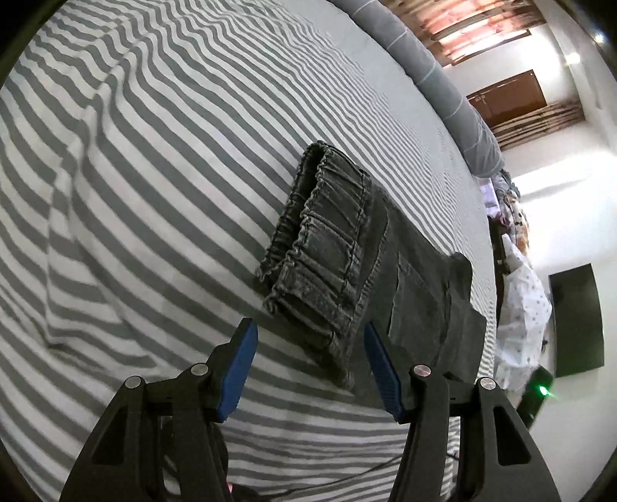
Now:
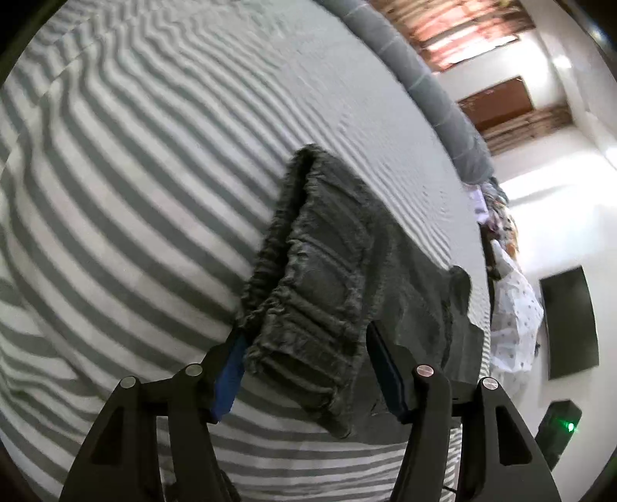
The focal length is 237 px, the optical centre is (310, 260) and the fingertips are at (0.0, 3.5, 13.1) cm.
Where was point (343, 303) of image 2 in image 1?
[344, 266]
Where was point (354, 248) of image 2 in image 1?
[354, 224]
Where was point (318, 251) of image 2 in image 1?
[323, 224]
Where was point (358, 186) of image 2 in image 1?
[360, 175]
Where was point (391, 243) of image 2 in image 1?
[389, 224]
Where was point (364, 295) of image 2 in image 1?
[362, 262]
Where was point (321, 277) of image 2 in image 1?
[326, 243]
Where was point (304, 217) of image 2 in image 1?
[312, 198]
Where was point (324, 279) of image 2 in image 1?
[328, 245]
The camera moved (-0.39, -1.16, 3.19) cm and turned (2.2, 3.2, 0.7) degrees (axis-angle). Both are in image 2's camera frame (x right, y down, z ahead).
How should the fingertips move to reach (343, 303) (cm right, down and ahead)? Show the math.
Same point in image 1: (344, 266)
Lens distortion: small
Corrected for the turn = (344, 266) rotated by (-2.2, -3.2, -0.7) degrees = (331, 275)
Shift in y = 275 - 303 = -28 px
Pixels from centre = 275 - 260 = 15 px
Depth = (focal length * move down - pixels from centre * move ahead) / shift = (237 * (-1.16) - 15 * 3.19) / (-28) = (-274.92 - 47.85) / (-28) = -322.77 / (-28) = 11.5 cm
Right of the camera = (x - centre x) * depth / focal length = (343 - 310) * 11.5 / 237 = 1.6 cm
Down from the camera = (y - centre y) * depth / focal length = (303 - 260) * 11.5 / 237 = 2.1 cm
From the fingertips = (right, down, depth) - fingertips = (1.6, 2.1, 11.5) - (0.0, 3.5, 13.1) = (1.6, -1.4, -1.6) cm
Between the fingers? maybe
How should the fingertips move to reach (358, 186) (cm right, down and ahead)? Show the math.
Same point in image 1: (360, 175)
Lens distortion: small
Corrected for the turn = (360, 175) rotated by (-2.2, -3.2, -0.7) degrees = (345, 185)
Shift in x = 345 - 358 = -13 px
Pixels from centre = 345 - 310 = 35 px
Depth = (focal length * move right - pixels from centre * move ahead) / shift = (237 * (-0.39) - 35 * 3.19) / (-13) = (-92.43 - 111.65) / (-13) = -204.08 / (-13) = 15.7 cm
Right of the camera: about 3.4 cm
Down from the camera: about -5.1 cm
From the fingertips = (right, down, depth) - fingertips = (3.4, -5.1, 15.7) - (0.0, 3.5, 13.1) = (3.4, -8.6, 2.6) cm
Between the fingers? no
